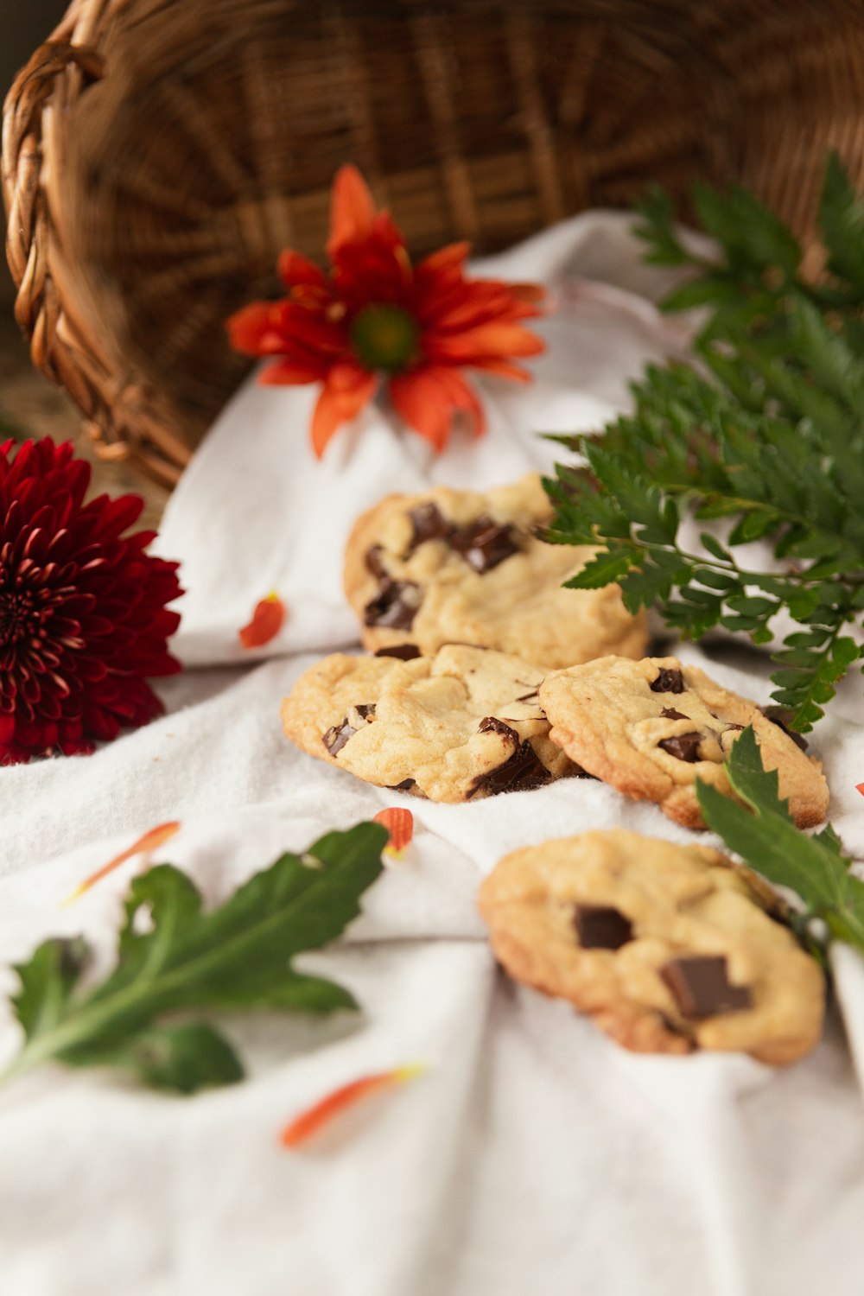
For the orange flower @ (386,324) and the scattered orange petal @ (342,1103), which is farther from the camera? The orange flower
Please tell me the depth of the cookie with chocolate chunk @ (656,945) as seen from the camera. 31.4 centimetres
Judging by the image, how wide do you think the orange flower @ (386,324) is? 7.9 centimetres
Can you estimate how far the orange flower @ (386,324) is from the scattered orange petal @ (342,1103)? 29.6 centimetres
